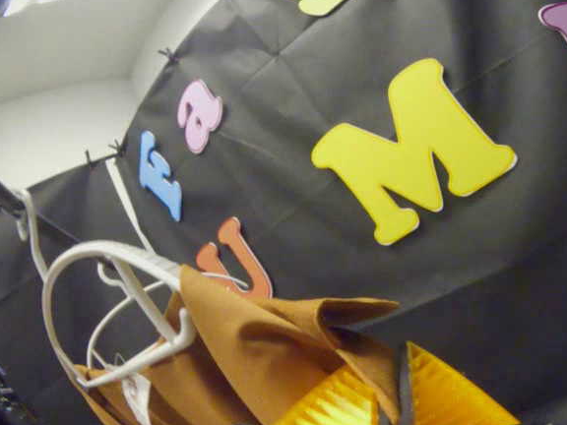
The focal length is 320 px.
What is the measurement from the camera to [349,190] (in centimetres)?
67.0

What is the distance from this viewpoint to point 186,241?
3.628ft

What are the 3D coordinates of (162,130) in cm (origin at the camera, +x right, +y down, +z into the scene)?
(-46.5, -33.0, 107.9)

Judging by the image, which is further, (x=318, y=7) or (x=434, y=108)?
(x=318, y=7)

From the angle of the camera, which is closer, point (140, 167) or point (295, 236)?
point (295, 236)

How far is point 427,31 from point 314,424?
0.68 m

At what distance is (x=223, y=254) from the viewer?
0.99 meters

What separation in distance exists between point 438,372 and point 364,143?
1.890 feet

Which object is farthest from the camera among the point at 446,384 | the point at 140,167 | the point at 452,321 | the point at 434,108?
the point at 140,167

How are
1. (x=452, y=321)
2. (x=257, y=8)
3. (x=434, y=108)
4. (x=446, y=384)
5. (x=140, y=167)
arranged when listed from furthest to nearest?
(x=140, y=167), (x=257, y=8), (x=452, y=321), (x=434, y=108), (x=446, y=384)

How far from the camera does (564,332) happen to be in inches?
17.57

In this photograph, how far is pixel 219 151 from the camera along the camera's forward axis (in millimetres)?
908

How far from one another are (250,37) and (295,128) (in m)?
0.37

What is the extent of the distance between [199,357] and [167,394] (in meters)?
0.06

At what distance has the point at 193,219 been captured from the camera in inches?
41.31

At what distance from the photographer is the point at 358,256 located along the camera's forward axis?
0.69 metres

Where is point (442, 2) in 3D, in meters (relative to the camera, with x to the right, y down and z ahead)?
(0.267, -0.494, 0.449)

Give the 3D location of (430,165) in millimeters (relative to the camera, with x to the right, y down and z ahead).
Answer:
(273, -104, 545)

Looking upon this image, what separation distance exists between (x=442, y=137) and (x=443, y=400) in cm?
55.0

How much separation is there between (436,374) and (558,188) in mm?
535

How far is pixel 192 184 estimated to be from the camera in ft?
3.33

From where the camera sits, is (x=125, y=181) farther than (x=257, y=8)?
Yes

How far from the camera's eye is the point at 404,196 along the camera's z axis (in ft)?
1.95
